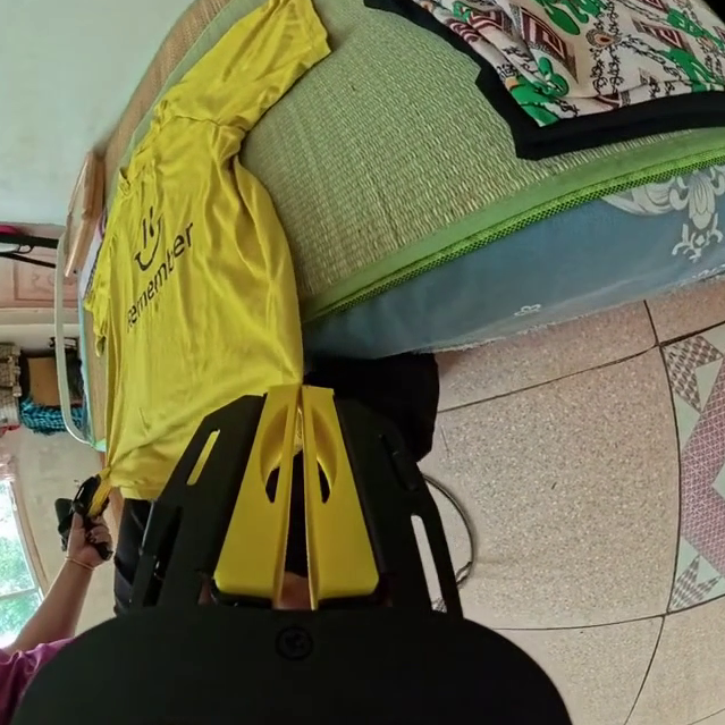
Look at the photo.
From the lens, the surface at (56, 216) is about 0.79 m away.
Of the surface at (24, 527) and the surface at (505, 531), the one with the larger depth is the surface at (24, 527).
Measured in 3D, the distance from the surface at (161, 156) to the surface at (47, 554) is 3.22 m.
distance from the surface at (56, 216) to the surface at (222, 499) is roughly 1.49 m
